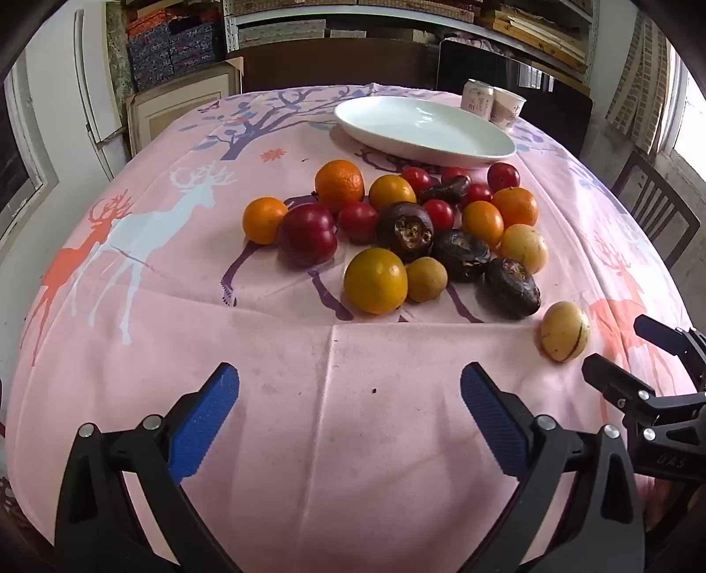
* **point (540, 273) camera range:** 0.19 meters
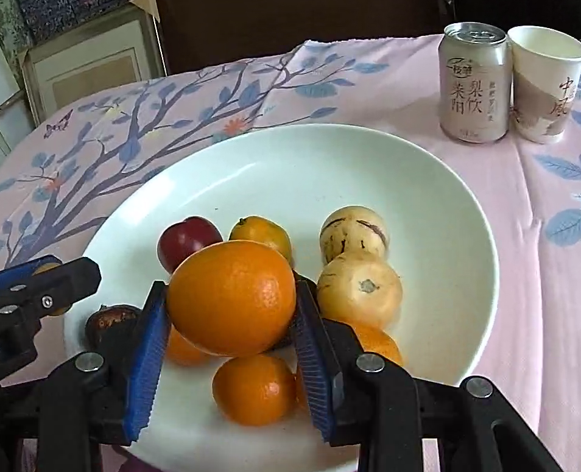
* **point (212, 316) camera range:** 0.11 meters
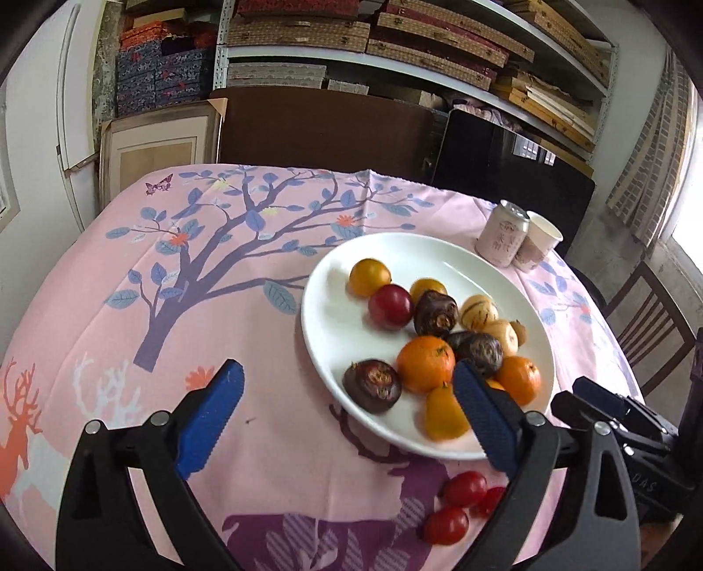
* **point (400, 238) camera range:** 0.31 meters
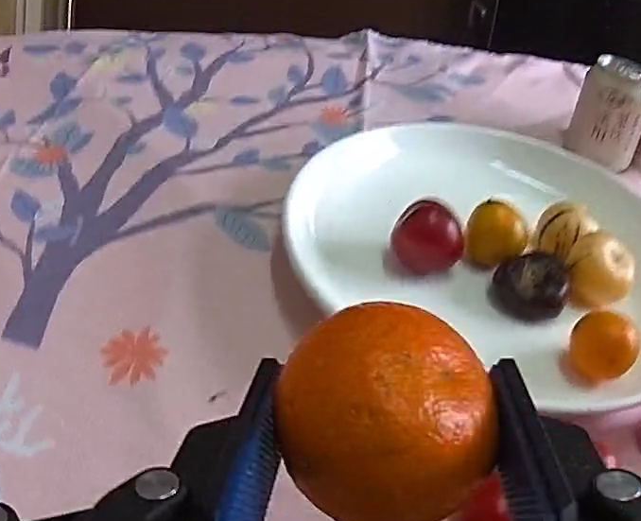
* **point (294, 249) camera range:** 0.28 meters
